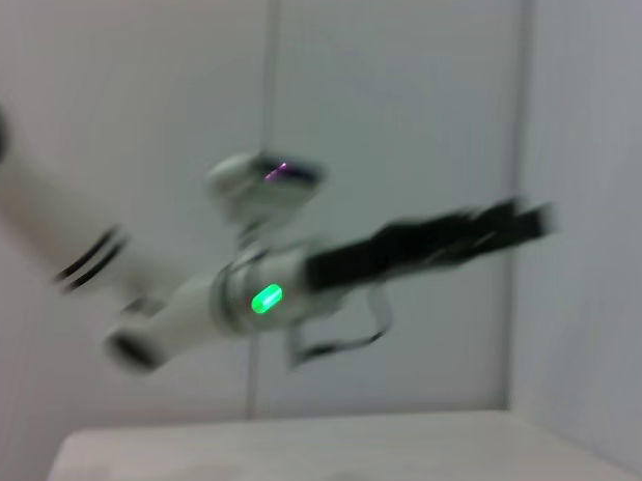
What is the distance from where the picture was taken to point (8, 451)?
772mm

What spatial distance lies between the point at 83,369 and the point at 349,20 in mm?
571

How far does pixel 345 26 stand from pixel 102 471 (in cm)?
62.2

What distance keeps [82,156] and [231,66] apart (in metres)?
0.218

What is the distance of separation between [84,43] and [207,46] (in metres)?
0.148

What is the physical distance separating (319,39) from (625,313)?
0.511 meters

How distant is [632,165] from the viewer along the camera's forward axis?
0.717m

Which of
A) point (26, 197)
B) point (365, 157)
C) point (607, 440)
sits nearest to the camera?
point (26, 197)

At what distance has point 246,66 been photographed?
2.700ft

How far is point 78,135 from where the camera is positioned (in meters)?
0.779

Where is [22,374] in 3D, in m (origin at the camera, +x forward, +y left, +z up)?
(0.775, 0.363, -0.163)

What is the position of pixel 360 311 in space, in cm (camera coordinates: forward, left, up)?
(88.5, -5.6, -10.0)

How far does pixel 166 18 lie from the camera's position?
79.5cm

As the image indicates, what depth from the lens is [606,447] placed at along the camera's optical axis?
0.738 m

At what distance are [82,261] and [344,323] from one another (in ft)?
1.442

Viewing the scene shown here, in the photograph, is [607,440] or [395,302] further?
[395,302]

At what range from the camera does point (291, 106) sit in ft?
2.761

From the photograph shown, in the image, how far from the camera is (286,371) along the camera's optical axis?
86.2 cm

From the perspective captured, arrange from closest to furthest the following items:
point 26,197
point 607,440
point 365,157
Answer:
point 26,197 < point 607,440 < point 365,157

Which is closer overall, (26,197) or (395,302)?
(26,197)

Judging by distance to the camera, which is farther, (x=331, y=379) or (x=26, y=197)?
(x=331, y=379)

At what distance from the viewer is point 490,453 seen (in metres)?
0.765

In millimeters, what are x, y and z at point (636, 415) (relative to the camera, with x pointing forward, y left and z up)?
(699, -349, -193)
